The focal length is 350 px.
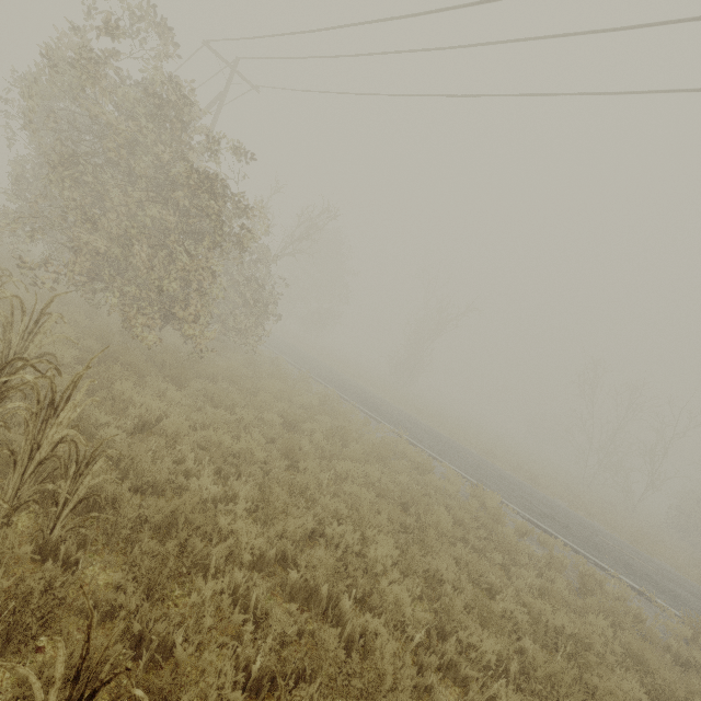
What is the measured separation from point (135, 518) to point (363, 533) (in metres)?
3.43

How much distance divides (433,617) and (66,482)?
15.5 feet

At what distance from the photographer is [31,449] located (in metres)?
3.13

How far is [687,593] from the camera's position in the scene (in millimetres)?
11461

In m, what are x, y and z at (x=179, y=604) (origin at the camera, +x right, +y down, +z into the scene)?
(-1.69, 2.51, 3.46)

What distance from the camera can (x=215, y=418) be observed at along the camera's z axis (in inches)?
271

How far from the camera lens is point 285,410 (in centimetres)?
1002

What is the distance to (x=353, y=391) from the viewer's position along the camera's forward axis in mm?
19734

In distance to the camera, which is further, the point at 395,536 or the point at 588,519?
the point at 588,519

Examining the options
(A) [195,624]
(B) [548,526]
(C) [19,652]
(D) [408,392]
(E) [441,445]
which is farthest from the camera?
(D) [408,392]

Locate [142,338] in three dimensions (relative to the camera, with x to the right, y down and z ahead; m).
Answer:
(-4.89, -0.27, 8.26)

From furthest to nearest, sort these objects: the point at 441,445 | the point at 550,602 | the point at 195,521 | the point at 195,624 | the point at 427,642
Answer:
the point at 441,445, the point at 550,602, the point at 427,642, the point at 195,521, the point at 195,624

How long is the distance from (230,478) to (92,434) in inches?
83.0

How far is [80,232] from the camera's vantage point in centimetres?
850

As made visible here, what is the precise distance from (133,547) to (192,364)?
6.83 meters

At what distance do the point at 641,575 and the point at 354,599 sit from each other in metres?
11.9

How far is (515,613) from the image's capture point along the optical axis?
18.0 feet

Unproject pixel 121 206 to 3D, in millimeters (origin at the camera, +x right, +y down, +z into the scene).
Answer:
(-5585, -3506, 8531)

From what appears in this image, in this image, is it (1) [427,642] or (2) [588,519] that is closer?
(1) [427,642]

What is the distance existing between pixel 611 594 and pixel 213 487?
956cm

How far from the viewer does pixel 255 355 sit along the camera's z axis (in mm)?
16188

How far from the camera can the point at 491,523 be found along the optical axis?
857 centimetres

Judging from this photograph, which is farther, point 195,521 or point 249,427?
point 249,427
